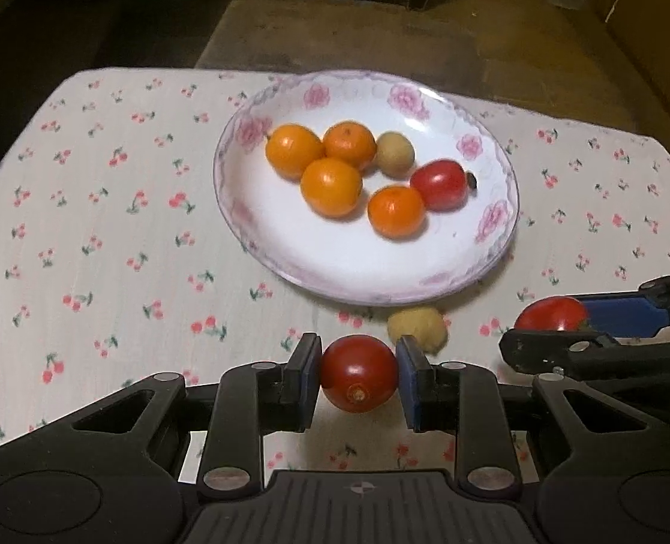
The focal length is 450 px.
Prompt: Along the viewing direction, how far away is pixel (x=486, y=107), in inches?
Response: 13.2 inches

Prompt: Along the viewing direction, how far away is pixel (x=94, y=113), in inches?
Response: 12.0 inches

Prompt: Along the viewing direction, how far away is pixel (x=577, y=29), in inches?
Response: 38.8 inches

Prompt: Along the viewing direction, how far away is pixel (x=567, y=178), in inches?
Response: 12.4 inches

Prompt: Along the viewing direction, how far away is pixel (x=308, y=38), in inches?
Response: 15.6 inches

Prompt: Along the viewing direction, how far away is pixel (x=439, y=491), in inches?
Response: 2.3 inches

